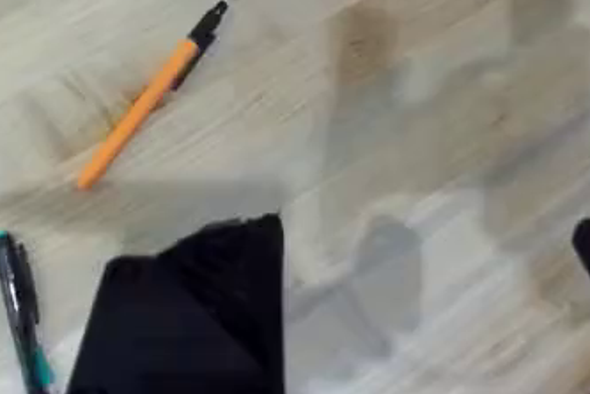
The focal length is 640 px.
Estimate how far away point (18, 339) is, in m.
0.36
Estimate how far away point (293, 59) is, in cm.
42.4
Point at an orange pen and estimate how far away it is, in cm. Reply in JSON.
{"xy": [149, 98], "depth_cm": 39.2}
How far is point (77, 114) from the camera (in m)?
0.39
